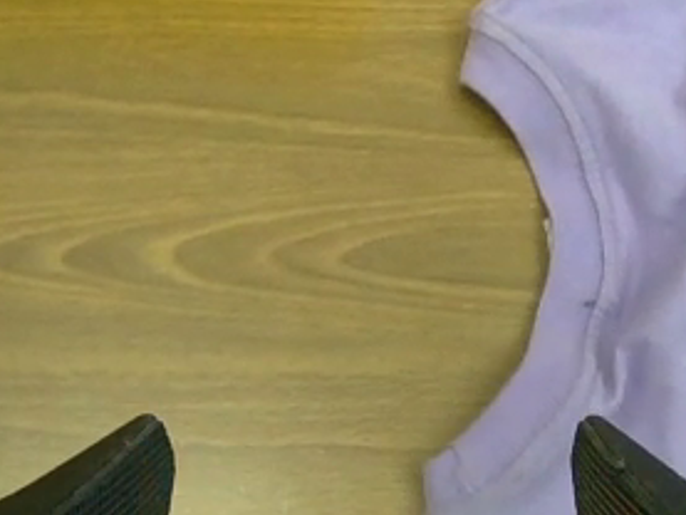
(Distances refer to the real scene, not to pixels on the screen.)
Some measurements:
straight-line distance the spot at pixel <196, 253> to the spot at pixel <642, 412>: 6 inches
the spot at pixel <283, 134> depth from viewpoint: 14 inches
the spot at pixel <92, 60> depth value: 14 inches
